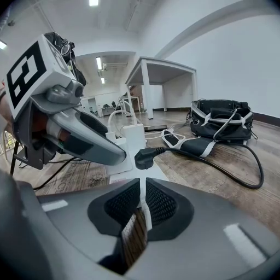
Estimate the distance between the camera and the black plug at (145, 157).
14.6 cm
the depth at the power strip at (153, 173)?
13.6 cm
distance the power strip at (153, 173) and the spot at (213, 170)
13.3 cm
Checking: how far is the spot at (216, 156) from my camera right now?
16.9 cm
